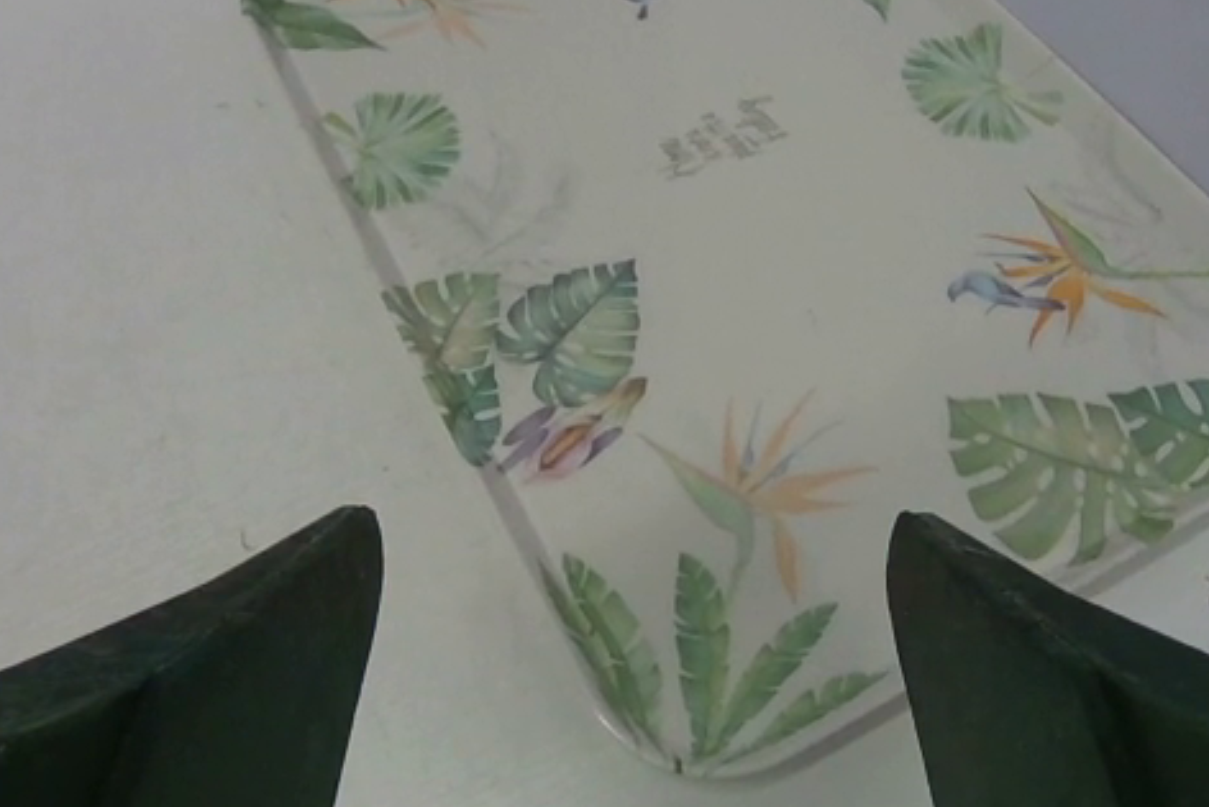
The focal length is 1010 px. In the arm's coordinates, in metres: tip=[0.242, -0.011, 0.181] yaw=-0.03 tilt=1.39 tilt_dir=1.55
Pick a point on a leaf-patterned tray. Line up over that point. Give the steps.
Leaf-patterned tray: pixel (769, 254)
Where the gripper would land: (658, 764)
Offset right in the picture: about 0.044 m
Offset up in the picture: about 0.193 m
Picture right, in the arm's axes = (cos(yaw), sin(yaw)) = (cos(-0.03), sin(-0.03)) = (1.000, -0.030)
Picture up, in the arm's axes = (-sin(yaw), cos(yaw)) = (0.030, 1.000)
Move = offset right * picture right + offset up * picture up = 0.044 * (1.000, -0.030) + 0.193 * (0.030, 1.000) = (0.050, 0.192) m
Goal = tip + move = (0.242, -0.011) + (0.050, 0.192) = (0.292, 0.181) m
Distance to move = sqrt(0.050^2 + 0.192^2) = 0.198 m
Already lined up (within 0.02 m)? 0.198 >= 0.02, so no
